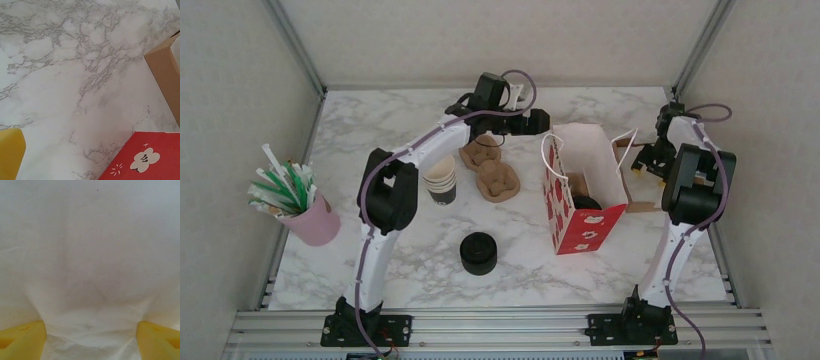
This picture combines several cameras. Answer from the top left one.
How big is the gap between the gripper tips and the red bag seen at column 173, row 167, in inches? 4.7
